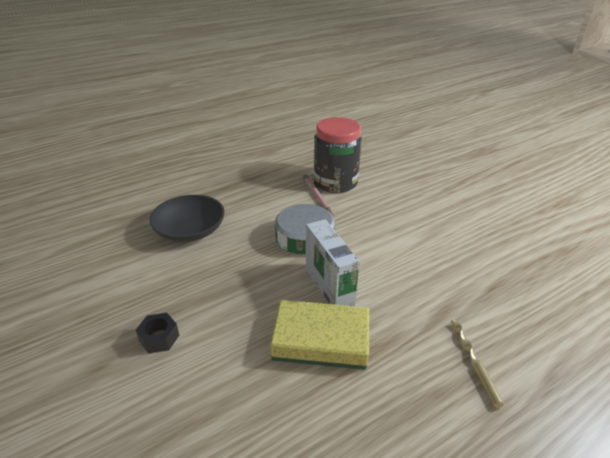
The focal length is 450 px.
In this picture, how far from the camera is the point at (280, 337) in inches? Return JSON.
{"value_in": 18.9}
How far away from the viewer does the box seen at (331, 264) sit in inches? Return JSON.
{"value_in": 20.3}
Checking: how far is the point at (351, 298) from my camera right now in inches? Return JSON.
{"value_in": 21.2}
I need to know which is nearer the camera, the point at (148, 330) or the jar seen at (337, 154). Return JSON.
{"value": "point at (148, 330)"}
distance from the jar seen at (337, 154) to the point at (24, 216) in inches? Return JSON.
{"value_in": 19.5}
Along the viewing direction, how far away is the pencil seen at (317, 193) in inches? Return JSON.
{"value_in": 29.2}
